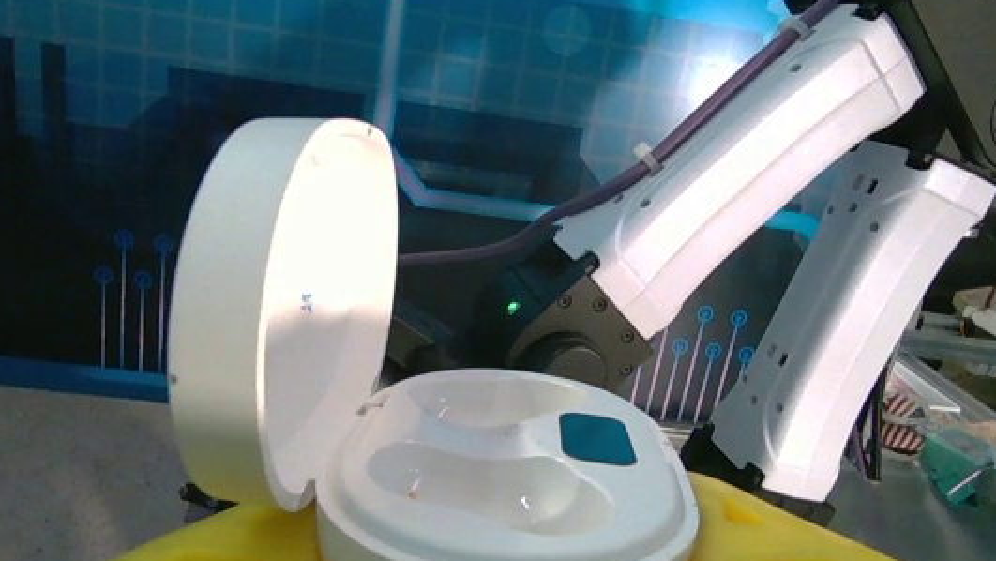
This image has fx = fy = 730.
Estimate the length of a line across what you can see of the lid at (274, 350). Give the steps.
Physical size ~ 3.5 cm
Opposite edges: (251, 501), (309, 121)
Size in the image = sqrt((309 - 251)**2 + (501 - 121)**2) = 384 px
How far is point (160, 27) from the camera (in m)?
0.63
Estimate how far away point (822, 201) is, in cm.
71.9
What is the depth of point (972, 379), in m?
1.18
